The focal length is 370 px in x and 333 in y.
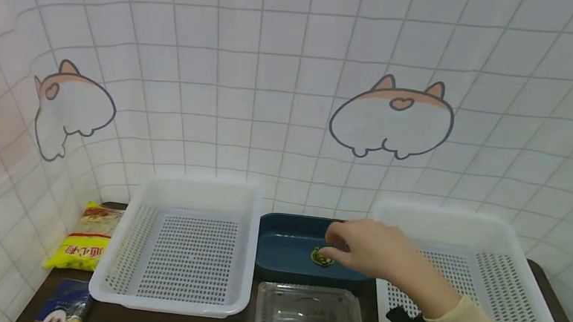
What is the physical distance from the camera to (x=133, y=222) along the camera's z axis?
0.720 meters

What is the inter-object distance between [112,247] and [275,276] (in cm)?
31.7

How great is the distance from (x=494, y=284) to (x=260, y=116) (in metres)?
0.580

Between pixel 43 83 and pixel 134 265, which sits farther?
pixel 134 265

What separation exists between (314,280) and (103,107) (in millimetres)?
554

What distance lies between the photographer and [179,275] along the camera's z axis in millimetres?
705

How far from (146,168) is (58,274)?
0.305 m

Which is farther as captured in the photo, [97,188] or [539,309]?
[97,188]

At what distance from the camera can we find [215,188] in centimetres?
83.1

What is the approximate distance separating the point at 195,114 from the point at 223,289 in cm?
38.7

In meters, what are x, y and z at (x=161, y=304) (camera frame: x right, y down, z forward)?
(-0.203, 0.259, 0.562)

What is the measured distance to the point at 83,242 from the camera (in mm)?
705

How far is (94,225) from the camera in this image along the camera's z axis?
747 mm

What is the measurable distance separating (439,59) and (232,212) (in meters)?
0.520

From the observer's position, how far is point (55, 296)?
0.621 metres

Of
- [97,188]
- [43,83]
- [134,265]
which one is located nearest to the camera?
[43,83]

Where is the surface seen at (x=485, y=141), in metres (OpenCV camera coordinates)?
(0.349, -0.036, 0.712)

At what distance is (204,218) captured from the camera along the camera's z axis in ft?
2.784

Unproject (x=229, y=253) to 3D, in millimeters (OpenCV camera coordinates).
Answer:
(-123, 222, 775)

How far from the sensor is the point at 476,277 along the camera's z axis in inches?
31.37

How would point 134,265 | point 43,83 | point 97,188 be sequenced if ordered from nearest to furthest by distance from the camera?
point 43,83 < point 134,265 < point 97,188

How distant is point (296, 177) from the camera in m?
0.802
